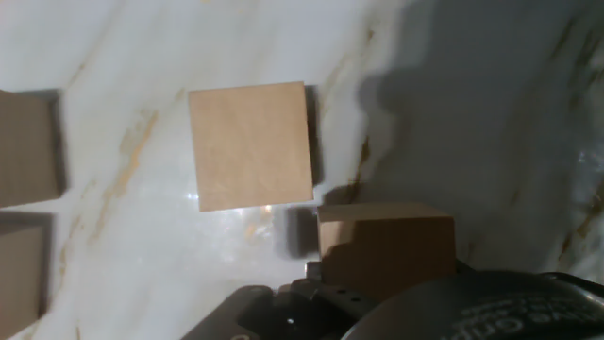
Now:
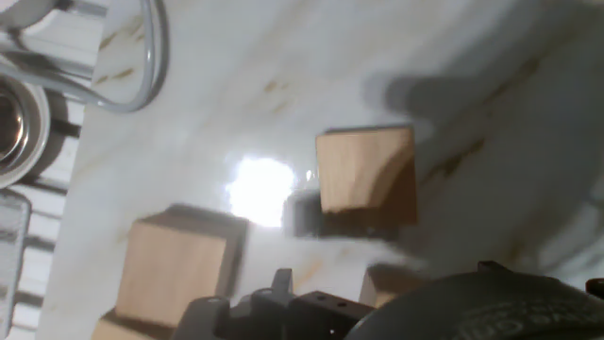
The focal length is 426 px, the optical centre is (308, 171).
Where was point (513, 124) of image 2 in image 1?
out of view
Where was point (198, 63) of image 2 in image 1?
out of view
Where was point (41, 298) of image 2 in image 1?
out of view
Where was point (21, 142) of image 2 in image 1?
out of view
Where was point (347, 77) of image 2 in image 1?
out of view
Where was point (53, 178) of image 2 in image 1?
out of view
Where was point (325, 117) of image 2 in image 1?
out of view
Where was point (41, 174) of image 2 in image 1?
out of view
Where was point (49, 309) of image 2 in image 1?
out of view
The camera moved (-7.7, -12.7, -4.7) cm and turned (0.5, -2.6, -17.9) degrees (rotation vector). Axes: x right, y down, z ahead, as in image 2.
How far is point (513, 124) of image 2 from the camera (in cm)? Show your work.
In image 1: out of view, so can't triangulate
Estimated depth ≈ 31.1 cm
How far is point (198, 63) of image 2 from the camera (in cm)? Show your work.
In image 1: out of view, so can't triangulate
Estimated depth ≈ 31.4 cm
